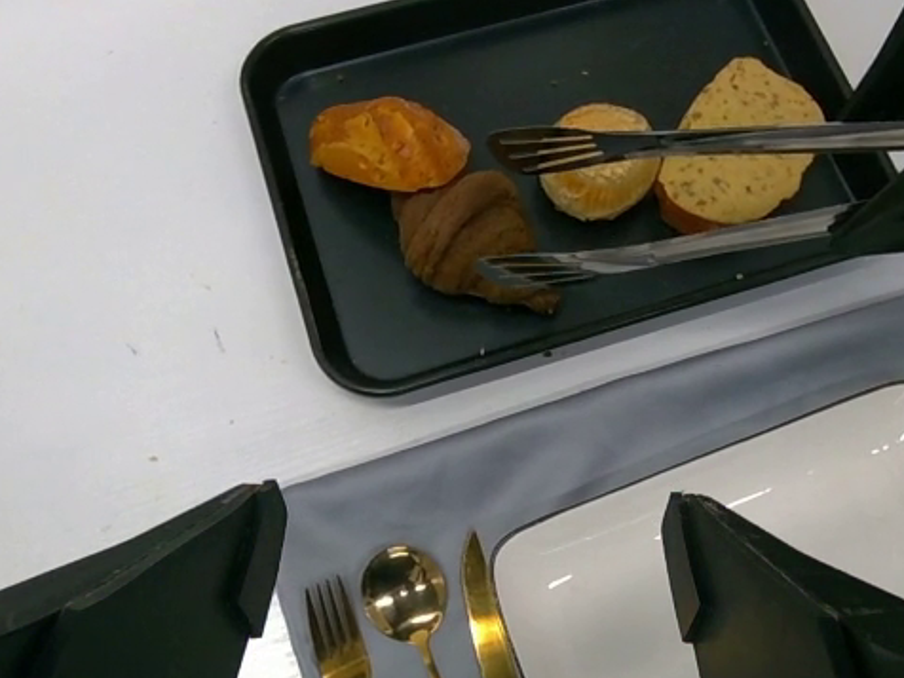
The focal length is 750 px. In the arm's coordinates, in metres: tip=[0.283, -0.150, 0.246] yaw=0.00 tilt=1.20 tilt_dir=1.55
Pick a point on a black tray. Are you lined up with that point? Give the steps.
Black tray: at (320, 247)
Where the gripper would land if it went straight down: (468, 605)
Gap right in the image ~ -0.087 m
Gap up in the image ~ 0.195 m
Image right, in the arm's axes = (cos(yaw), sin(yaw)) = (cos(0.00), sin(0.00)) = (1.000, 0.000)
Image up, in the arm's axes = (-sin(yaw), cos(yaw)) = (0.000, 1.000)
Move = gap right * image right + gap up * image up = -0.087 * (1.000, 0.000) + 0.195 * (0.000, 1.000) = (-0.087, 0.195) m
Target = tip + move = (0.283, -0.150) + (-0.087, 0.195) = (0.196, 0.045) m
Distance to move = sqrt((-0.087)**2 + 0.195**2) = 0.214 m
Lined up (within 0.02 m)? 0.214 >= 0.02, so no
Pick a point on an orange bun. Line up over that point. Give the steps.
Orange bun: at (388, 143)
Where the gripper would land if it went straight down: (468, 605)
Gap right in the image ~ -0.044 m
Gap up in the image ~ 0.220 m
Image right, in the arm's axes = (cos(yaw), sin(yaw)) = (cos(0.00), sin(0.00)) = (1.000, 0.000)
Image up, in the arm's axes = (-sin(yaw), cos(yaw)) = (0.000, 1.000)
Move = gap right * image right + gap up * image up = -0.044 * (1.000, 0.000) + 0.220 * (0.000, 1.000) = (-0.044, 0.220) m
Target = tip + move = (0.283, -0.150) + (-0.044, 0.220) = (0.239, 0.070) m
Distance to move = sqrt((-0.044)**2 + 0.220**2) = 0.224 m
Lined up before the move (within 0.02 m)? 0.224 >= 0.02, so no
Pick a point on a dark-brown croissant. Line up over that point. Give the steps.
Dark-brown croissant: at (458, 234)
Where the gripper would land if it went straight down: (468, 605)
Gap right in the image ~ -0.008 m
Gap up in the image ~ 0.179 m
Image right, in the arm's axes = (cos(yaw), sin(yaw)) = (cos(0.00), sin(0.00)) = (1.000, 0.000)
Image up, in the arm's axes = (-sin(yaw), cos(yaw)) = (0.000, 1.000)
Move = gap right * image right + gap up * image up = -0.008 * (1.000, 0.000) + 0.179 * (0.000, 1.000) = (-0.008, 0.179) m
Target = tip + move = (0.283, -0.150) + (-0.008, 0.179) = (0.275, 0.029) m
Distance to move = sqrt((-0.008)**2 + 0.179**2) = 0.179 m
Lined up before the move (within 0.02 m)? 0.179 >= 0.02, so no
